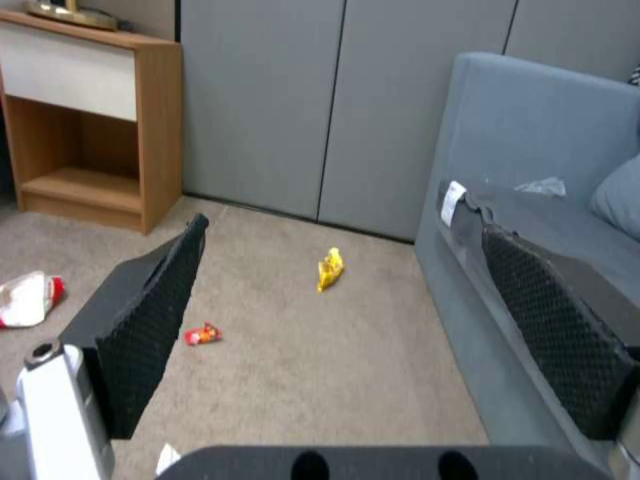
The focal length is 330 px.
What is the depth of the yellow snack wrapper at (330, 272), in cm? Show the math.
Physical size ≈ 7.6 cm
Edges: (319, 262), (337, 278)
Size in the image = √((337 - 319)² + (278 - 262)²) = 24 px
Depth = focal length × physical size / size in the image = 330 × 7.6 / 24 = 104.5 cm
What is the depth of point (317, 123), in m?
1.224
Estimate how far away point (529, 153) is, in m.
1.020
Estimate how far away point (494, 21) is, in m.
1.092
